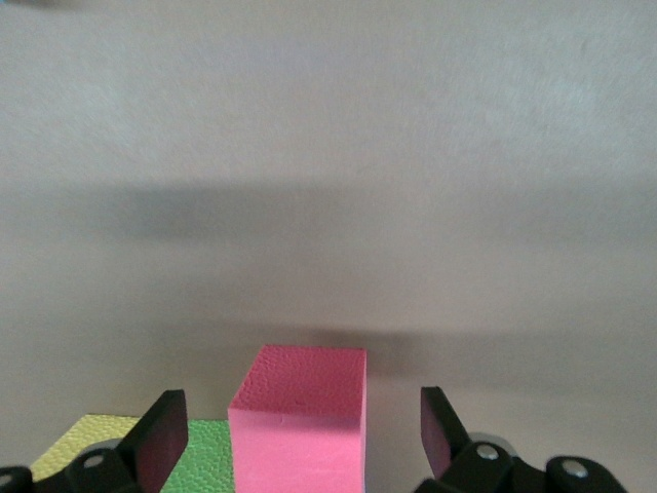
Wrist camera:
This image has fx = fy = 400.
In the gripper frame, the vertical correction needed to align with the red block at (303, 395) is 1 cm down.
